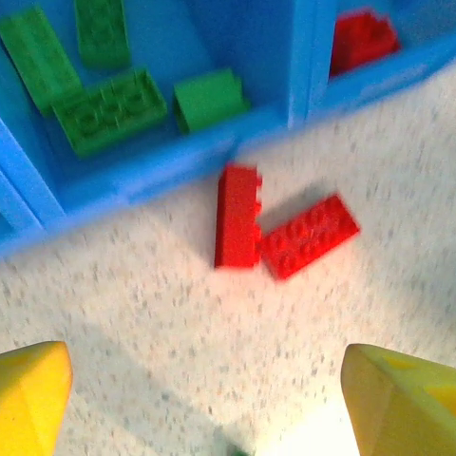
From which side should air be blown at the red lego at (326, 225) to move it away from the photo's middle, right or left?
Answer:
Left
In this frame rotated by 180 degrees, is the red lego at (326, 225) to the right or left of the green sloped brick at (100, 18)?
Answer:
Left
